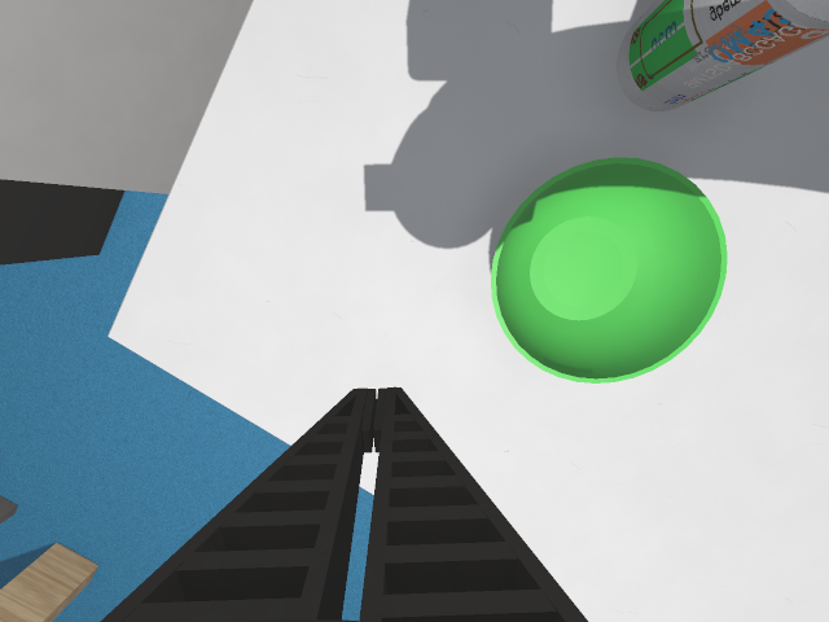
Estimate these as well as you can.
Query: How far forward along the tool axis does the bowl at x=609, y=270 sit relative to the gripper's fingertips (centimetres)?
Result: 14.0 centimetres
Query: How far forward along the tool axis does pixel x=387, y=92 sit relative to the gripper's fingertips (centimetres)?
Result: 16.8 centimetres
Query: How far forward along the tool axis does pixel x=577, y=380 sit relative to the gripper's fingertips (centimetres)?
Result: 10.1 centimetres
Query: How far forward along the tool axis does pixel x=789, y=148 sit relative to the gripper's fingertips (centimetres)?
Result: 14.3 centimetres
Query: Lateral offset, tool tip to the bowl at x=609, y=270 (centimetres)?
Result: right by 13.8 centimetres
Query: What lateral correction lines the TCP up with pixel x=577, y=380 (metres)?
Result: right by 0.109 metres
